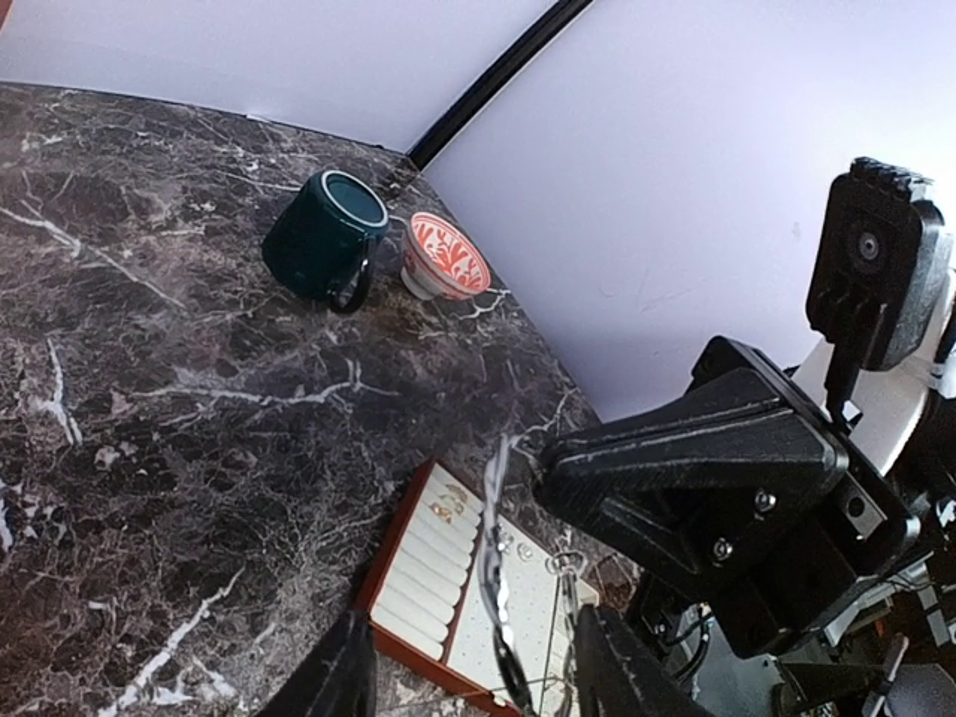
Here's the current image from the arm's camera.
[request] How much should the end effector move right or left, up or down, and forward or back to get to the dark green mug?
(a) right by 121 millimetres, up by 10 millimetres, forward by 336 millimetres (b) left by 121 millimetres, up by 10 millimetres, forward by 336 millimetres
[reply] b
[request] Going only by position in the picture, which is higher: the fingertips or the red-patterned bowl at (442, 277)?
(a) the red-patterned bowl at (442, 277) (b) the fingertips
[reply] a
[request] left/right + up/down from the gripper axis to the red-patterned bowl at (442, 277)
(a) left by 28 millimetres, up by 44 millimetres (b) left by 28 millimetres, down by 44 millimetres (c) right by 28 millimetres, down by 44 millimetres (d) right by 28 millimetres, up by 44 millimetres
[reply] b
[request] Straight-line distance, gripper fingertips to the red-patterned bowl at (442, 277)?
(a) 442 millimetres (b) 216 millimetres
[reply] a
